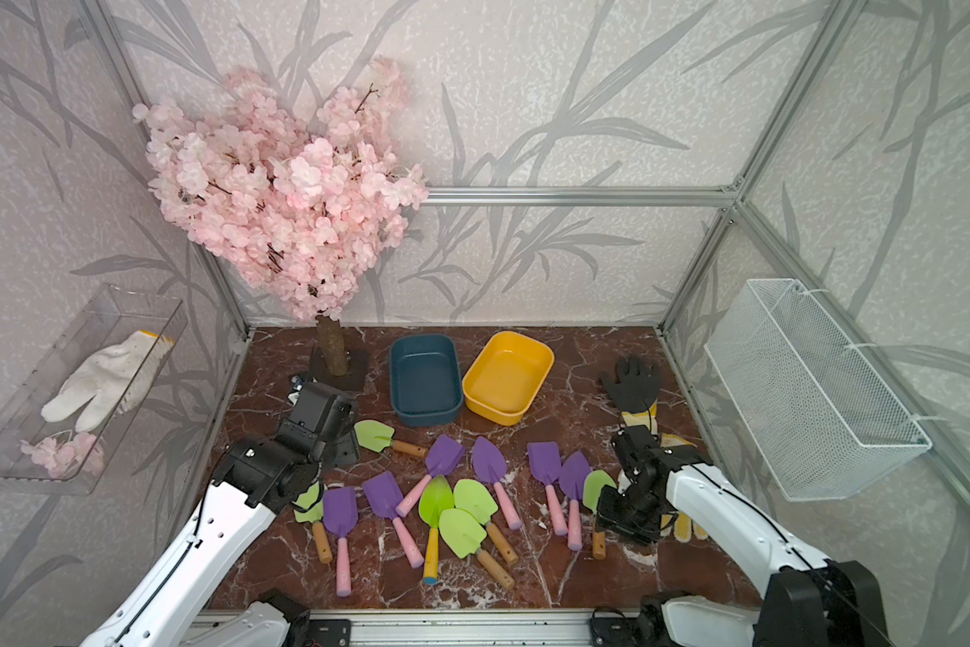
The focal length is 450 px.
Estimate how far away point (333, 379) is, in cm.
111.3
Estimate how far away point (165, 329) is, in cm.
73.6
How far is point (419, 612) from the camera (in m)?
0.796
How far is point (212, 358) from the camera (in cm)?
113.1
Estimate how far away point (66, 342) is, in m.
0.684
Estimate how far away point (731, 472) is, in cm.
100.8
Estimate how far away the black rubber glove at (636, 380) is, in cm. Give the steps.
Opposite edges: (613, 372), (658, 389)
Actual size ≈ 11.3 cm
Apparent size = √((658 − 613)² + (389 − 372)²) = 48 px
Distance from the camera = focal length × actual size ÷ apparent size = 450 × 11.3 ÷ 48 = 105.9 cm
